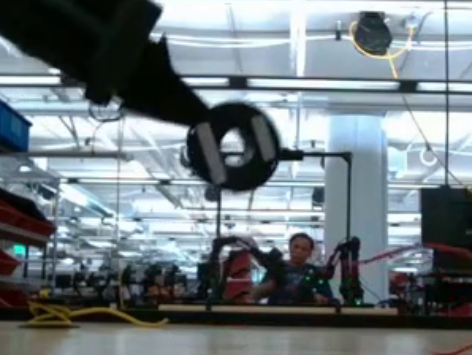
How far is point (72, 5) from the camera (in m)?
0.34
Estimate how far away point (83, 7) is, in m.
0.34
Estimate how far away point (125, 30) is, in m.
0.29
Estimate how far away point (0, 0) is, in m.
0.32
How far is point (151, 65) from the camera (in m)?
0.36
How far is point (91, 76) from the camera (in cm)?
28.9
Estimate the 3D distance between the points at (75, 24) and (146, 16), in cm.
7.6
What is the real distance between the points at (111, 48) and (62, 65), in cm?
8.4
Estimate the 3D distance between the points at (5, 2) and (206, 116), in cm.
14.7
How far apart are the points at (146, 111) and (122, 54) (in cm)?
8.0
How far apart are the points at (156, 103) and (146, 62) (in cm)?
3.2
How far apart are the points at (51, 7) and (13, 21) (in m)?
0.03
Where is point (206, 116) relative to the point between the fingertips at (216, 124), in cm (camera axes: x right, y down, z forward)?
-0.6, -0.4, -1.0
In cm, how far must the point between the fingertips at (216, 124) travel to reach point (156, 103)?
5.3
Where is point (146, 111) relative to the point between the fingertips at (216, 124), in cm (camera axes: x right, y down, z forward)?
-4.5, 0.0, -3.8
